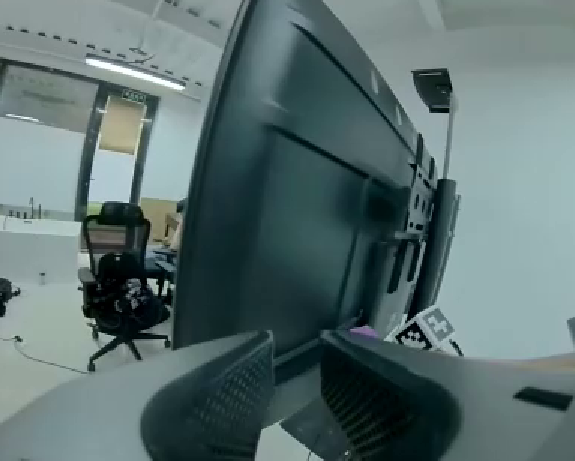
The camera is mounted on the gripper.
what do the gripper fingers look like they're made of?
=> The dark textured parts look like rubber or flexible plastic.
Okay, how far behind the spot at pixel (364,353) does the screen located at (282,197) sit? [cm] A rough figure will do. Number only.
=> 24
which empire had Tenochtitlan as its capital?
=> the Aztec Empire
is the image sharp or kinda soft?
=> It's a bit soft and low-res, with fine details smeared.
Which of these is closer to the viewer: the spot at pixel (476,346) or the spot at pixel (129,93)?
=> spot at pixel (476,346)
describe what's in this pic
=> A wide-angle gripper view of the back of a large dark display on a stand in a white room, with a black office chair to the left and a black-and-white marker cube near the gripper.
